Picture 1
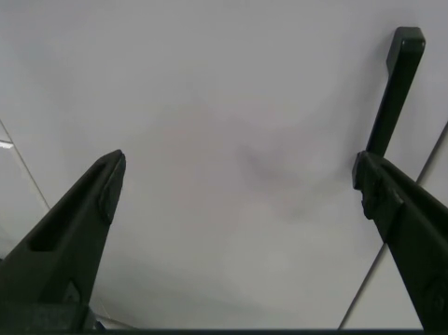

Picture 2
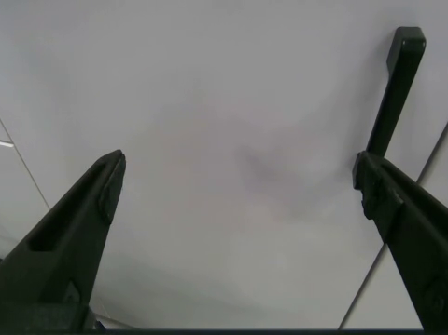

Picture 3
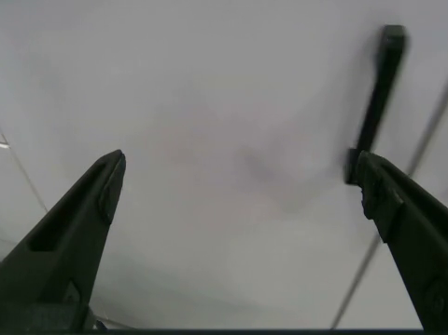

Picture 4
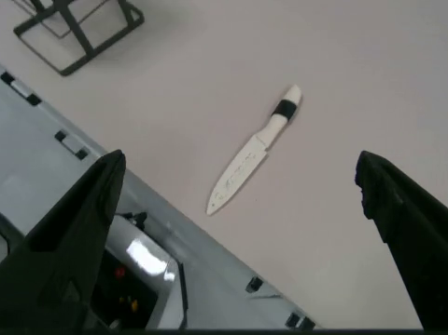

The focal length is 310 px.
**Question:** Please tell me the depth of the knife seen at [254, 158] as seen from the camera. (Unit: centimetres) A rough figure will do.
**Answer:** 33 centimeters.

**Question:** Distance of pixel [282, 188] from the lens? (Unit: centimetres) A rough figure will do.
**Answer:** 33 centimeters.

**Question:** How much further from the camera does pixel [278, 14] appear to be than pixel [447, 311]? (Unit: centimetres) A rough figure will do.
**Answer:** 33 centimeters.

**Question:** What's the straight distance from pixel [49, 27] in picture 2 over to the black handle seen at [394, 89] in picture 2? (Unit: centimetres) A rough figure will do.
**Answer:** 24 centimeters.

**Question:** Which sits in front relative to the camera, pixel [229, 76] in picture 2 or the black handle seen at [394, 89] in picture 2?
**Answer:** The black handle seen at [394, 89] in picture 2.

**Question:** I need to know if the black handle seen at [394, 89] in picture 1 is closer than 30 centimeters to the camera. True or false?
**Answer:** True.

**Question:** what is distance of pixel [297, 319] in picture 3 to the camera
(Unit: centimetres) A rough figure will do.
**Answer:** 38 centimeters.

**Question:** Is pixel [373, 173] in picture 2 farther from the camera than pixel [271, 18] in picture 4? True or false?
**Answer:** False.

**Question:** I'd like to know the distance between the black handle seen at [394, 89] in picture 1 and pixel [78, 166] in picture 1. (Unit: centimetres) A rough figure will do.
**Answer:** 30 centimeters.

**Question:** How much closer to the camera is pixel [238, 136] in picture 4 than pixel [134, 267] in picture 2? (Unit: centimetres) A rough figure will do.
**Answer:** 9 centimeters.

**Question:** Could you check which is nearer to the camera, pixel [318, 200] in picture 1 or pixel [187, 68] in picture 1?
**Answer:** Pixel [187, 68] in picture 1.

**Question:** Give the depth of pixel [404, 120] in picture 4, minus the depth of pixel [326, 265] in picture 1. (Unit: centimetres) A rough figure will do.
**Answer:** 5 centimeters.

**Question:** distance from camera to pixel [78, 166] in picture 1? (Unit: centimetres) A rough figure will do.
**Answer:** 32 centimeters.

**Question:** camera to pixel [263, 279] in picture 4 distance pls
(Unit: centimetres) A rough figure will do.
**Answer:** 30 centimeters.

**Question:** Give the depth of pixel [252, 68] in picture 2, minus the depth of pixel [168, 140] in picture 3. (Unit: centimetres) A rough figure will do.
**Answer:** -6 centimeters.

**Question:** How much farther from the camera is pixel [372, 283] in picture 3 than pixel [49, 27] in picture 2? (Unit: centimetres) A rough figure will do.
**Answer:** 7 centimeters.

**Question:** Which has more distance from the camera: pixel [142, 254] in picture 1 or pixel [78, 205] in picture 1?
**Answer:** Pixel [142, 254] in picture 1.

